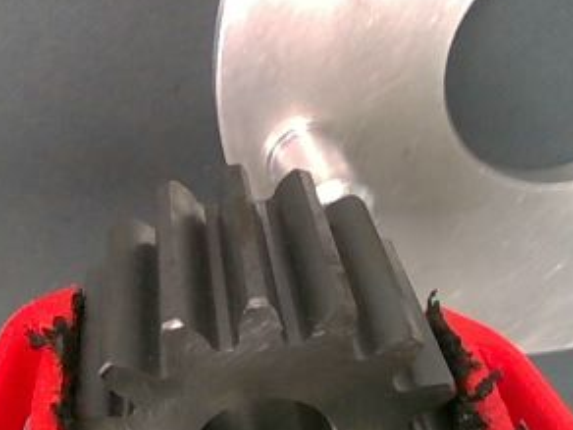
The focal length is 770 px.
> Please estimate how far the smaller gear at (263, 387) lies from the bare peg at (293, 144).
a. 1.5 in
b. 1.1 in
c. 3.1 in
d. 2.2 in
c
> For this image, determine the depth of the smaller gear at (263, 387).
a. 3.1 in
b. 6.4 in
a
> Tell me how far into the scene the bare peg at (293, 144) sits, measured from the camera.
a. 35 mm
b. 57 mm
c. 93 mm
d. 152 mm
d
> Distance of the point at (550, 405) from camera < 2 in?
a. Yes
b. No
b
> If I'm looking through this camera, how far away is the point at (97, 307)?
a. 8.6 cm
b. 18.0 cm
a
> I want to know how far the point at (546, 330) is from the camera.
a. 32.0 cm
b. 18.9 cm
b
